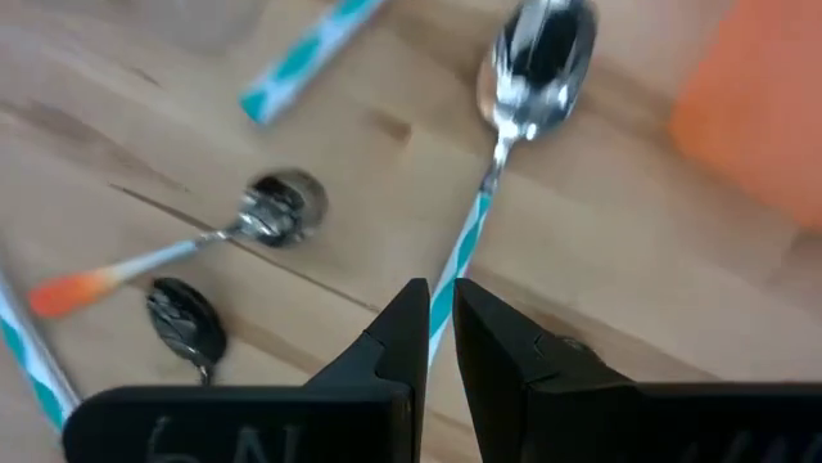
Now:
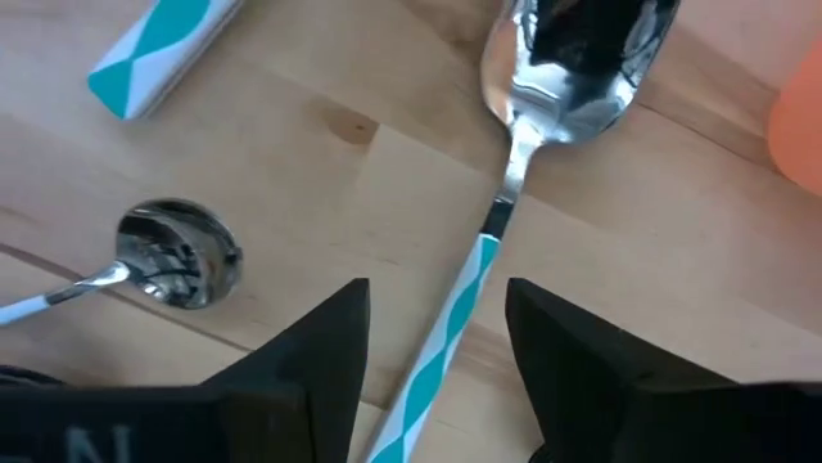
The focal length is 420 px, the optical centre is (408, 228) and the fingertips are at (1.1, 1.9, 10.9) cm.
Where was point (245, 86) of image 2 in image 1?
[332, 104]
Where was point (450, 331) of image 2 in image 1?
[459, 261]
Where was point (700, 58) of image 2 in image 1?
[621, 78]
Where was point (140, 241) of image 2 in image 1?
[262, 197]
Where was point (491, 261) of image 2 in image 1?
[486, 211]
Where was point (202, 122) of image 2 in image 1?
[304, 128]
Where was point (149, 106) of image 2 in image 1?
[277, 115]
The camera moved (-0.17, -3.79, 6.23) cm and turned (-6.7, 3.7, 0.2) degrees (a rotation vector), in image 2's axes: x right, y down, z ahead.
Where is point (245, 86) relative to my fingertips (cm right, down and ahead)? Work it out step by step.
Match in image 1: (332, 104)
Lens distortion: small
Without the rotation = (332, 104) rotated by (6.7, -3.7, -0.2) degrees = (299, 46)
Shift in x = 299 - 245 = 54 px
Pixels from centre = 299 - 408 = -109 px
Depth = (focal length × move right - pixels from centre × move ahead) / shift = (420 × (-0.17) - (-109) × 6.23) / 54 = (-71.4 - (-679.07)) / 54 = 607.67 / 54 = 11.3 cm
Right of the camera = (x - centre x) × depth / focal length = (245 - 408) × 11.3 / 420 = -4.4 cm
Down from the camera = (y - centre y) × depth / focal length = (86 - 228) × 11.3 / 420 = -3.8 cm
Offset = (right, down, depth) - fingertips = (-4.4, -3.8, 11.3) - (1.1, 1.9, 10.9) = (-5.5, -5.7, 0.4) cm
Would closing now pinch that exact spot? no
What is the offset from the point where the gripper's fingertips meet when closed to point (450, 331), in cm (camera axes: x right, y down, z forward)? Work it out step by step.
Match in image 1: (459, 261)
Lens distortion: small
Without the rotation = (459, 261) rotated by (6.7, -3.7, -0.2) degrees = (432, 212)
Shift in y = 212 - 331 = -119 px
Pixels from centre = 212 - 228 = -16 px
Depth = (focal length × move down - pixels from centre × move ahead) / shift = (420 × (-3.79) - (-16) × 6.23) / (-119) = (-1591.8 - (-99.68)) / (-119) = -1492.12 / (-119) = 12.5 cm
Right of the camera = (x - centre x) × depth / focal length = (450 - 408) × 12.5 / 420 = 1.2 cm
Down from the camera = (y - centre y) × depth / focal length = (331 - 228) × 12.5 / 420 = 3.1 cm
Offset = (right, down, depth) - fingertips = (1.2, 3.1, 12.5) - (1.1, 1.9, 10.9) = (0.1, 1.2, 1.6) cm
Would closing now pinch that exact spot? maybe
